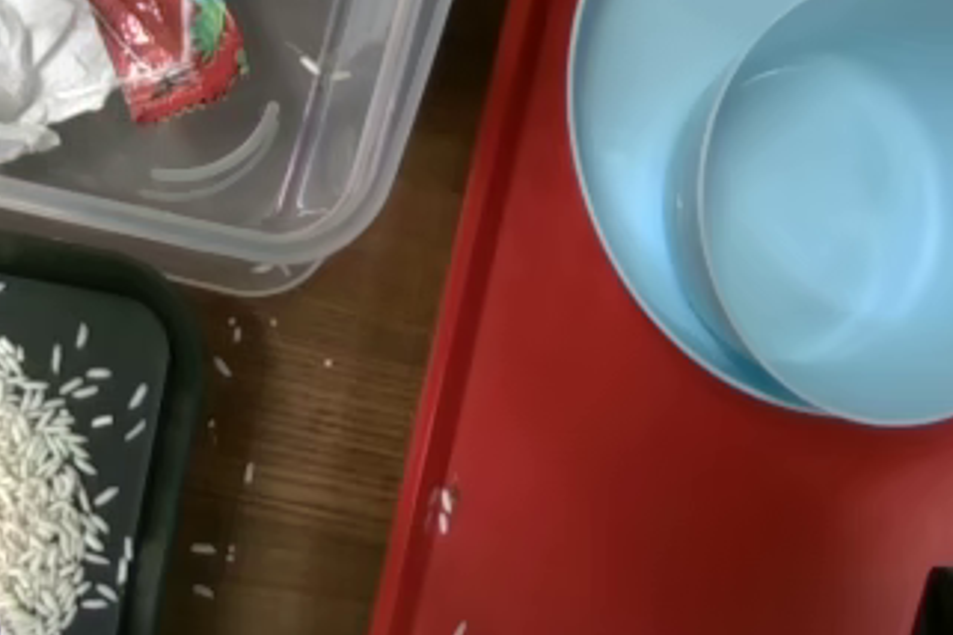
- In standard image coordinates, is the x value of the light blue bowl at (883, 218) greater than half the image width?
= yes
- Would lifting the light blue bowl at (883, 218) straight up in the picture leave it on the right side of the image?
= yes
